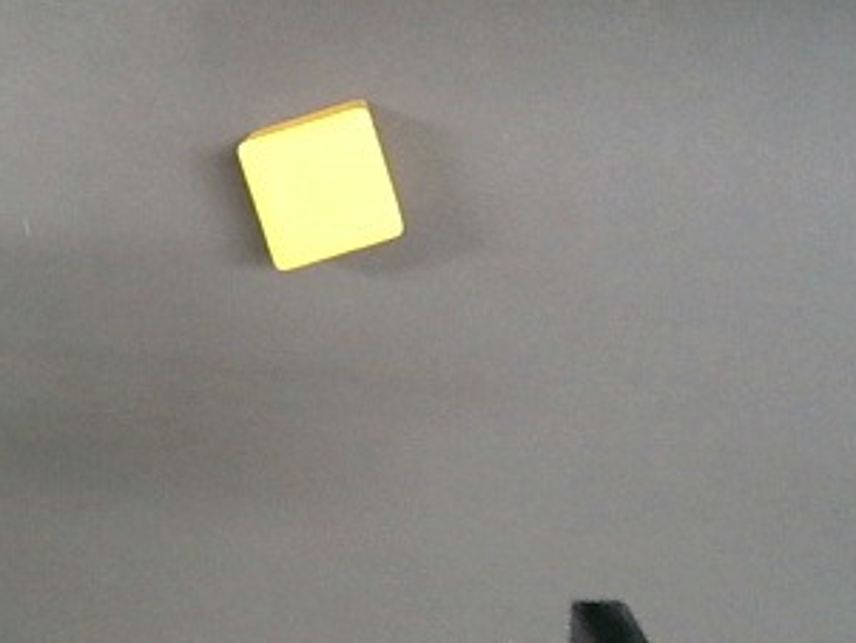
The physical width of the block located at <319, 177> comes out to 4.9 cm.
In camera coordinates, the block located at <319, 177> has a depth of 40.3 cm.
